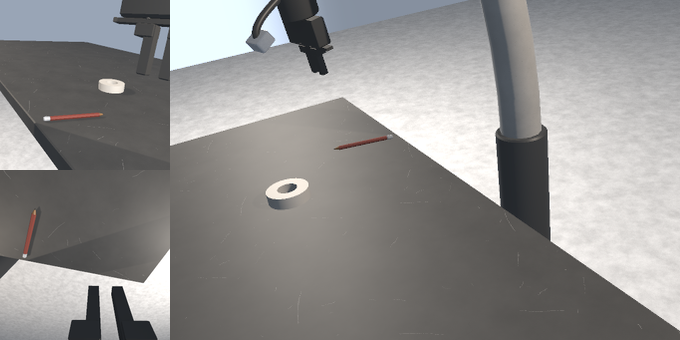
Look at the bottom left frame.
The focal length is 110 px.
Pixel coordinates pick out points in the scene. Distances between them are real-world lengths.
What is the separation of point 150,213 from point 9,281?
1.786m

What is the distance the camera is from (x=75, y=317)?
78.38 inches

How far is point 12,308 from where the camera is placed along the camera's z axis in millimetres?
1904

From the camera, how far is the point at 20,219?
203mm

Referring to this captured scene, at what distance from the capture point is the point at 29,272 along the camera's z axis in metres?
1.415

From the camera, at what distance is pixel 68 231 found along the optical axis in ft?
0.688

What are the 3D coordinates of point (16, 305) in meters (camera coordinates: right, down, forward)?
(-1.095, 0.816, 1.856)

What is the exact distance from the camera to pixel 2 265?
40.6 centimetres

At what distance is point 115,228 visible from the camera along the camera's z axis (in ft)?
0.651

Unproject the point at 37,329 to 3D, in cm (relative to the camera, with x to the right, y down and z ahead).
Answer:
(-95.7, 151.2, 231.8)

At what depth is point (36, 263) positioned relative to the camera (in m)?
1.321

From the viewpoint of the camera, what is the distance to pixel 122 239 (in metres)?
0.210

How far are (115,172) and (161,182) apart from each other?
0.241 feet

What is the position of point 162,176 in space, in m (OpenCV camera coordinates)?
(0.117, -0.118, 0.148)
